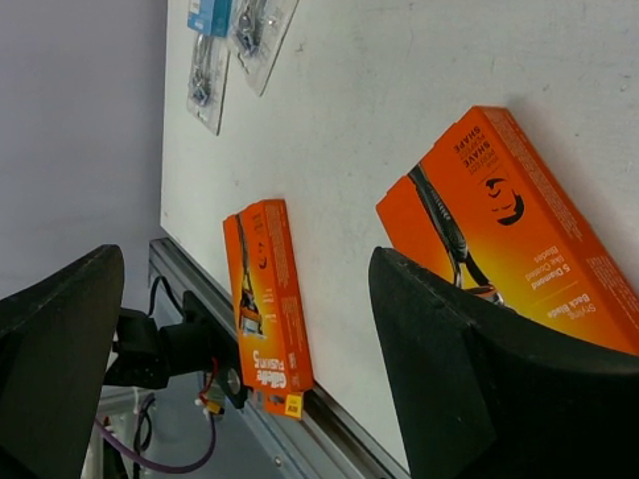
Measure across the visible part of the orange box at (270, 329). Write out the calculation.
Real span ≈ 19.7 cm
Edge pixels: (251, 205), (283, 414)
Apparent span = √((283 - 251)² + (414 - 205)²) = 211 px
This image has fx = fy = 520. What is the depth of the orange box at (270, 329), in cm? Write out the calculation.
Depth = focal length · real span / apparent span = 520 · 19.7 / 211 = 48.5 cm
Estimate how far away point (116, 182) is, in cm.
87.0
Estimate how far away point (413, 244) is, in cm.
31.3
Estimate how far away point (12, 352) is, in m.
0.081
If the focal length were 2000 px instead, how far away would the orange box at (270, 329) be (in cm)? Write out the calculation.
Depth = focal length · real span / apparent span = 2000 · 19.7 / 211 = 186.7 cm
